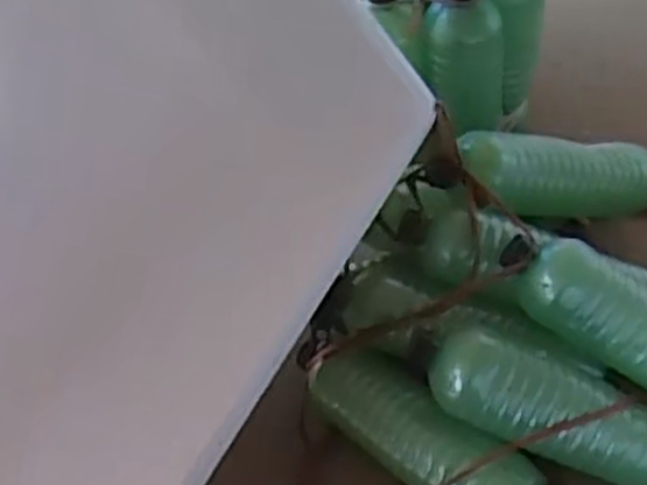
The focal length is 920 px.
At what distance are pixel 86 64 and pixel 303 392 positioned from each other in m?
0.325

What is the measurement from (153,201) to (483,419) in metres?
0.325

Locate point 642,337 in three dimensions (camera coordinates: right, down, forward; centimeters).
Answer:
(25.0, 7.4, 70.7)

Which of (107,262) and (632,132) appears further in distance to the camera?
(632,132)

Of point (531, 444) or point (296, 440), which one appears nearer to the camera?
point (531, 444)

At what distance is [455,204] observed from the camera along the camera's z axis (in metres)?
0.782

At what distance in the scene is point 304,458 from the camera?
777 millimetres

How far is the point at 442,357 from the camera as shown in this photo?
27.64 inches

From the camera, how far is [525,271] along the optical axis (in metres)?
0.721

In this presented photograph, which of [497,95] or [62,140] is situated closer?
[62,140]

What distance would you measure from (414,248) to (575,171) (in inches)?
6.60

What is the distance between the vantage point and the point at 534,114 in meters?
1.007

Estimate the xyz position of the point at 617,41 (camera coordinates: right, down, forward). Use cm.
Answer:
(35.2, -24.1, 108.7)

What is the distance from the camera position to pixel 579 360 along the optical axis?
2.470 ft

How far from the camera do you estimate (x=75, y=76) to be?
0.765 metres

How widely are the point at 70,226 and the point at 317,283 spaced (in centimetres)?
21.6

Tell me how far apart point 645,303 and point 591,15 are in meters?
0.521

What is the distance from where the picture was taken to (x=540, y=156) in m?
0.807

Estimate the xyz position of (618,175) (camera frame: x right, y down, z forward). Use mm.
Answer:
(273, -62, 839)

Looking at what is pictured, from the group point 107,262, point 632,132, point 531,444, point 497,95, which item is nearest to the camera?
point 531,444

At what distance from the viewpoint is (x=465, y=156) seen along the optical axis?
795 millimetres

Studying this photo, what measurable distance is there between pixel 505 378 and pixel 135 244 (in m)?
0.325

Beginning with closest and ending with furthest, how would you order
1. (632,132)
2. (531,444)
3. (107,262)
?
(531,444) → (107,262) → (632,132)
